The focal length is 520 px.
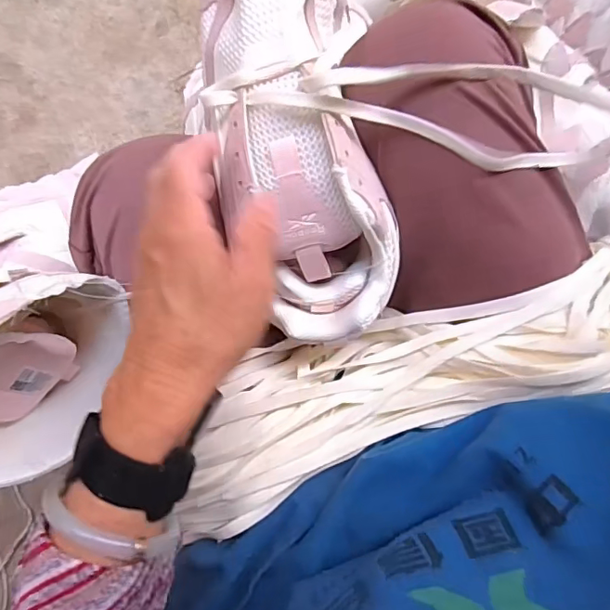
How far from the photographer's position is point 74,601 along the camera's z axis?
8.42 inches

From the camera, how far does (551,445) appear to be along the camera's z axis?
0.949ft

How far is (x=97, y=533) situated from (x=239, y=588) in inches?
5.83

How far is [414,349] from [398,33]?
0.651 ft

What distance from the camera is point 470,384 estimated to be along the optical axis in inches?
13.41

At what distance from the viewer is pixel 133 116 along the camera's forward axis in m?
0.77

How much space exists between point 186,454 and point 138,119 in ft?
2.16

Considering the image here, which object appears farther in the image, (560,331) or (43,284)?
(560,331)

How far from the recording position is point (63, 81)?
29.65 inches

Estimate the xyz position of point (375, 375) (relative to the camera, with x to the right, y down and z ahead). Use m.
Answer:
(0.046, 0.047, 0.353)

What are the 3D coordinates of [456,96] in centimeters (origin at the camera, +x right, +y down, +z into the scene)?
(8.5, -12.0, 30.5)

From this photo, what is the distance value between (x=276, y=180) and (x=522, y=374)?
187mm

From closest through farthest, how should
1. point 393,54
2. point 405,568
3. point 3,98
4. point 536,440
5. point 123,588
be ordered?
point 123,588 < point 405,568 < point 536,440 < point 393,54 < point 3,98

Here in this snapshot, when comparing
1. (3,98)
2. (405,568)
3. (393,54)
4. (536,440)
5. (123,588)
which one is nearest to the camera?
(123,588)

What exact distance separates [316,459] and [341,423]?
0.092 ft

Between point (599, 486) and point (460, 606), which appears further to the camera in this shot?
point (599, 486)

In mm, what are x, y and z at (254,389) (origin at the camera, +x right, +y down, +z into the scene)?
(-34, 56, 345)

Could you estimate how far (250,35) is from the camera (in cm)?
29.9

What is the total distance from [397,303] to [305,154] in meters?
0.14

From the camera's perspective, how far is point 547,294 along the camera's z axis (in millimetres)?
335

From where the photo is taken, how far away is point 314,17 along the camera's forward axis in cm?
31.9

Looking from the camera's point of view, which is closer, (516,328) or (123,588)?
(123,588)

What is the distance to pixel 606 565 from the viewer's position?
248mm
